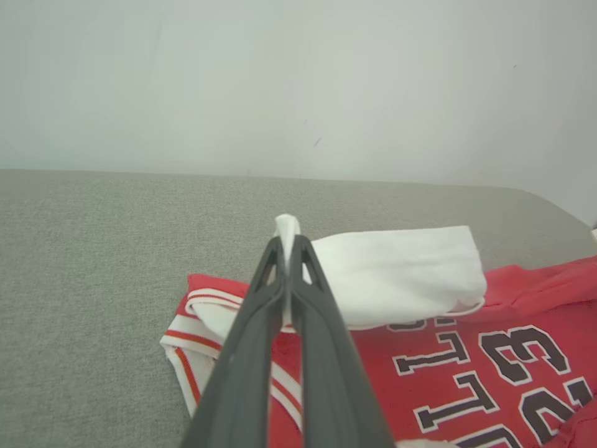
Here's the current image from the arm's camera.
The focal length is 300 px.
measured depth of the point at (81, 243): 223 millimetres
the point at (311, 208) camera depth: 347 millimetres
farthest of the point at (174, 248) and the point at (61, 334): The point at (174, 248)
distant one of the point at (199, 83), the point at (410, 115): The point at (410, 115)
